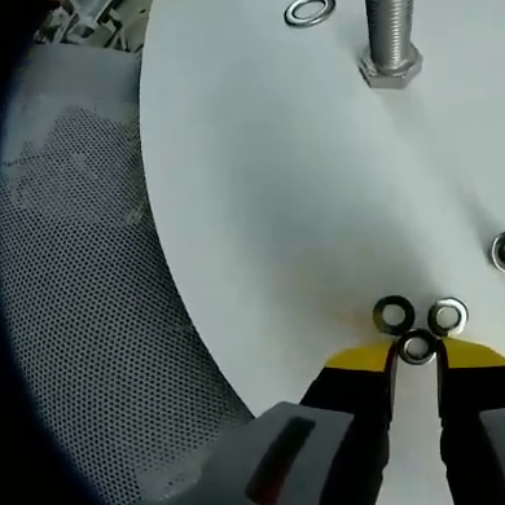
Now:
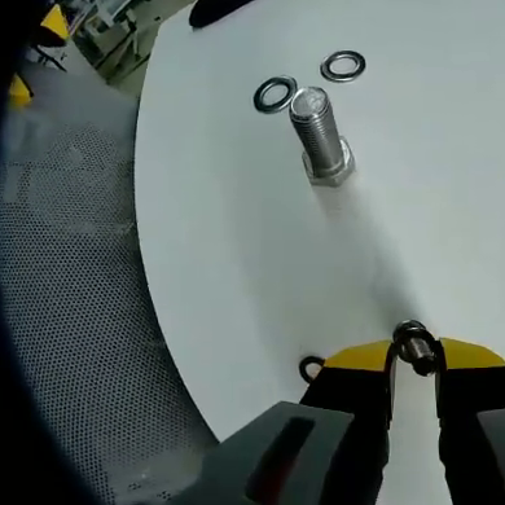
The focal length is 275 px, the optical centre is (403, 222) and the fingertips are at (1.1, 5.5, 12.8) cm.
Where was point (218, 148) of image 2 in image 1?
[243, 71]
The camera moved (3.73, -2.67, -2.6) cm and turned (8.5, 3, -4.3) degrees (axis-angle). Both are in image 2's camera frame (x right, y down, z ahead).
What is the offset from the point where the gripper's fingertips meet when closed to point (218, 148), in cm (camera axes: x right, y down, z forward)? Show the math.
In image 1: (243, 71)
Lens distortion: too large to triangulate
Estimated depth ~ 16.4 cm
Right of the camera ~ -13.8 cm
Down from the camera ~ -5.5 cm
From the fingertips = (right, down, depth) - fingertips = (-13.8, -5.5, 16.4) - (1.1, 5.5, 12.8) = (-14.9, -11.0, 3.6) cm
Between the fingers? no
